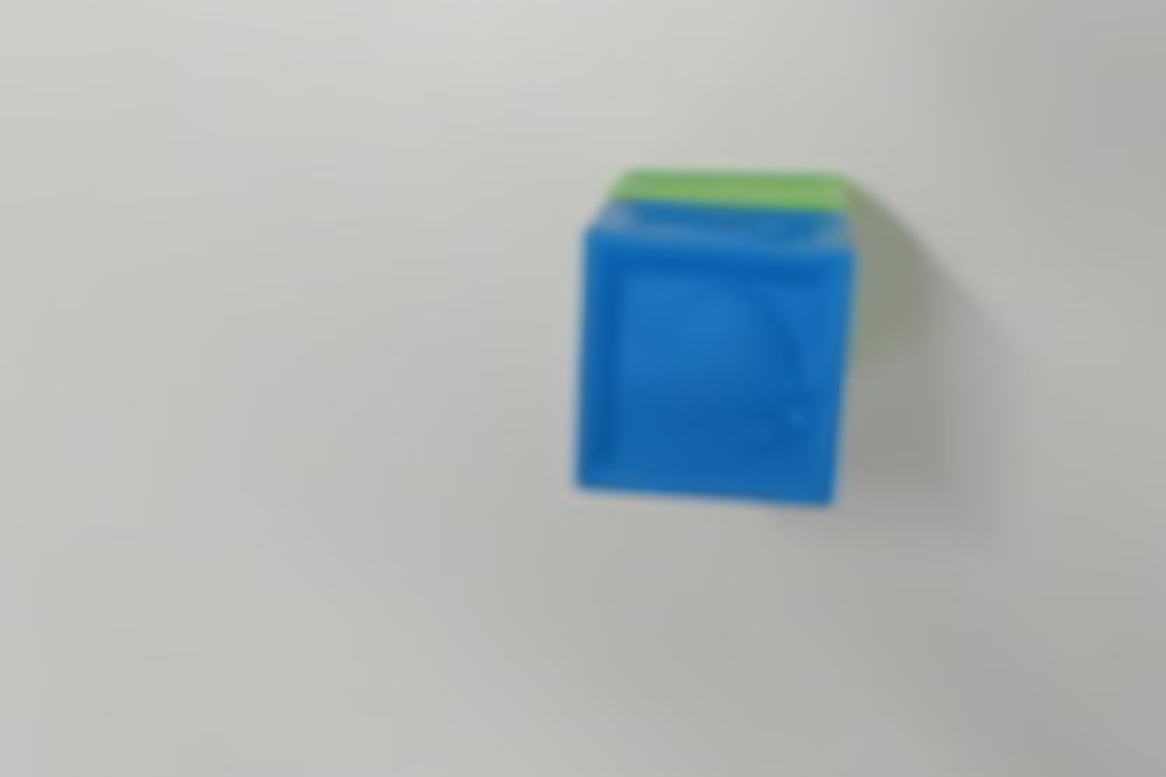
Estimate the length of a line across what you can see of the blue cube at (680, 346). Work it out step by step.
Actual size ≈ 5.2 cm
Edge pixels: (587, 339), (845, 359)
Apparent size = √((845 − 587)² + (359 − 339)²) = 259 px
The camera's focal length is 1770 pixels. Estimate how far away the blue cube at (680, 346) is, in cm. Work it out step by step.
Depth = focal length × actual size / apparent size = 1770 × 5.2 / 259 = 35.5 cm
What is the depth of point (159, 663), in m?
0.49
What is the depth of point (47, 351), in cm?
46.3
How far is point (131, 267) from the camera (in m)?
0.46
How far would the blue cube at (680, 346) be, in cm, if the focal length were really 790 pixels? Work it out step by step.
Depth = focal length × actual size / apparent size = 790 × 5.2 / 259 = 15.9 cm
